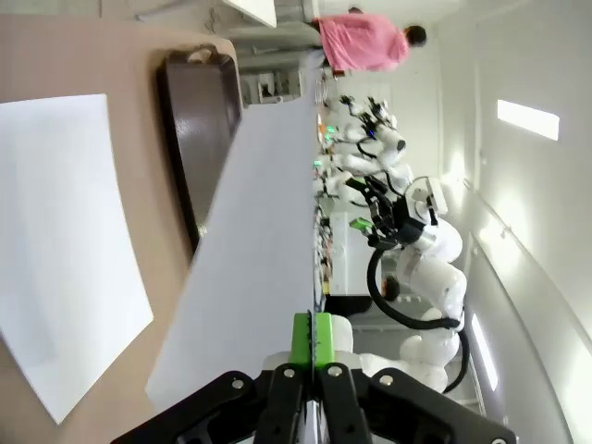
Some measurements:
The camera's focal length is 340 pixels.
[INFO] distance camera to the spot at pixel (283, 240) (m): 0.19
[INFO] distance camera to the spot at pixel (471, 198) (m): 3.61
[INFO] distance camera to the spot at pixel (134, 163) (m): 0.39
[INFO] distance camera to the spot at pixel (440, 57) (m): 3.92
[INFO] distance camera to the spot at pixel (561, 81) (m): 1.55
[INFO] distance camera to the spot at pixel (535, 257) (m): 2.22
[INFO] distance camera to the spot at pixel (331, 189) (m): 2.34
